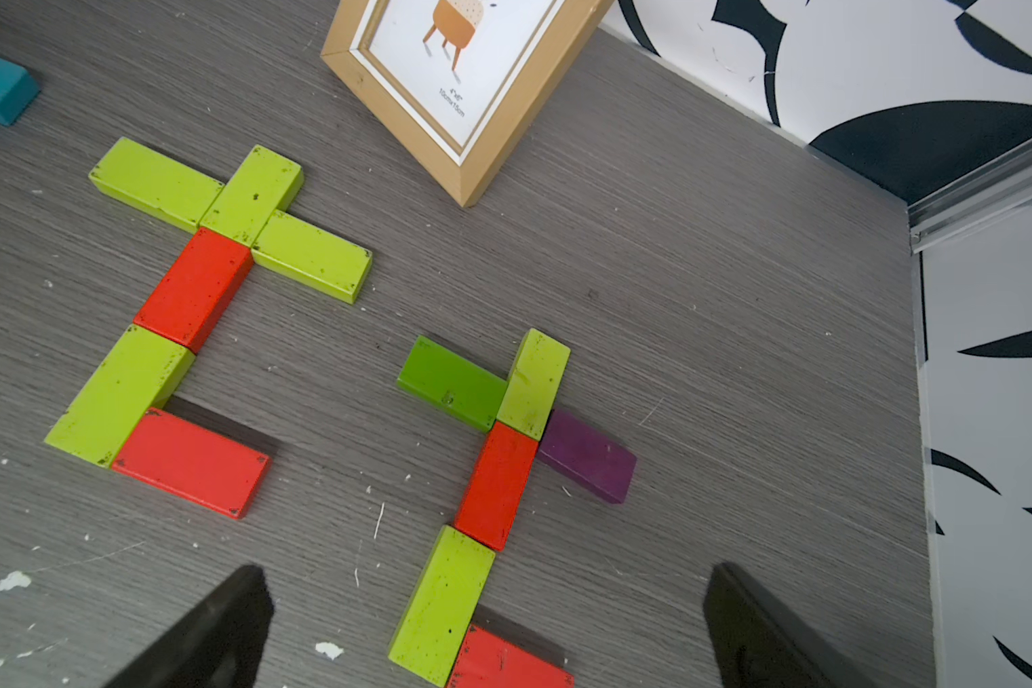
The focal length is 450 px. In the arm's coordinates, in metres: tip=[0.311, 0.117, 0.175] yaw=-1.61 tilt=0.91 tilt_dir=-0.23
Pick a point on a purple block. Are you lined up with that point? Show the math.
Purple block: at (576, 450)
Spot straight below the gripper: (428, 561)
Gap right in the picture ≈ 0.083 m
Gap up in the picture ≈ 0.055 m
Picture right, in the arm's axes = (cos(yaw), sin(yaw)) = (cos(-1.61), sin(-1.61)) = (-0.039, -0.999)
Picture up, in the arm's axes = (-sin(yaw), cos(yaw)) = (0.999, -0.039)
Move = gap right * picture right + gap up * picture up = 0.083 * (-0.039, -0.999) + 0.055 * (0.999, -0.039) = (0.052, -0.085) m
Target = tip + move = (0.311, 0.117) + (0.052, -0.085) = (0.363, 0.032) m
Length of the move = sqrt(0.052^2 + (-0.085)^2) = 0.100 m
Lined up (within 0.02 m)? 0.100 >= 0.02, so no
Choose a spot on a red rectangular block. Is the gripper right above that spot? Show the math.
Red rectangular block: at (504, 682)
Spot straight below the gripper: (428, 561)
Gap right in the picture ≈ 0.041 m
Gap up in the picture ≈ -0.049 m
Picture right, in the arm's axes = (cos(yaw), sin(yaw)) = (cos(-1.61), sin(-1.61)) = (-0.039, -0.999)
Picture up, in the arm's axes = (-sin(yaw), cos(yaw)) = (0.999, -0.039)
Move = gap right * picture right + gap up * picture up = 0.041 * (-0.039, -0.999) + (-0.049) * (0.999, -0.039) = (-0.051, -0.039) m
Target = tip + move = (0.311, 0.117) + (-0.051, -0.039) = (0.260, 0.078) m
Length of the move = sqrt((-0.051)^2 + (-0.039)^2) = 0.064 m
Lined up (within 0.02 m)? 0.064 >= 0.02, so no
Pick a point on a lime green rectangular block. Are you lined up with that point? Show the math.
Lime green rectangular block: at (449, 586)
Spot straight below the gripper: (428, 561)
Gap right in the picture ≈ 0.011 m
Gap up in the picture ≈ -0.011 m
Picture right, in the arm's axes = (cos(yaw), sin(yaw)) = (cos(-1.61), sin(-1.61)) = (-0.039, -0.999)
Picture up, in the arm's axes = (-sin(yaw), cos(yaw)) = (0.999, -0.039)
Move = gap right * picture right + gap up * picture up = 0.011 * (-0.039, -0.999) + (-0.011) * (0.999, -0.039) = (-0.011, -0.011) m
Target = tip + move = (0.311, 0.117) + (-0.011, -0.011) = (0.300, 0.106) m
Length of the move = sqrt((-0.011)^2 + (-0.011)^2) = 0.016 m
Lined up (within 0.02 m)? 0.016 < 0.02, so yes
